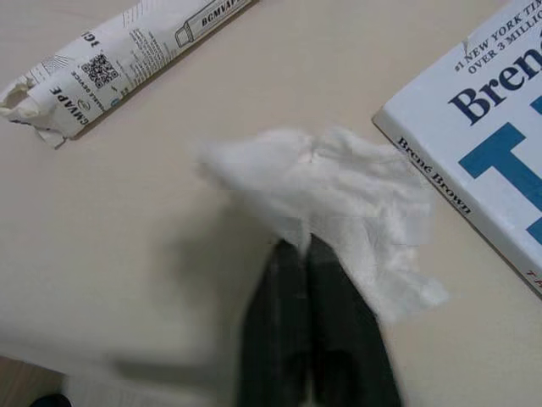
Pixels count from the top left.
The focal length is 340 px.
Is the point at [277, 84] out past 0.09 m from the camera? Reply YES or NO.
YES
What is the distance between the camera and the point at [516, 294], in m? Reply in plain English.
Estimated at 0.14 m.
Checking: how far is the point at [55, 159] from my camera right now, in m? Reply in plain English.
It's 0.16 m away.
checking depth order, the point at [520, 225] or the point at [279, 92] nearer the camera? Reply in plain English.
That would be the point at [520, 225].
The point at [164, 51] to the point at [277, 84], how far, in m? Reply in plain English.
The distance is about 0.06 m.
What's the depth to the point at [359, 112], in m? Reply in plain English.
0.16 m or so.
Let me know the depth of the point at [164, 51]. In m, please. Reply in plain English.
Roughly 0.17 m from the viewpoint.
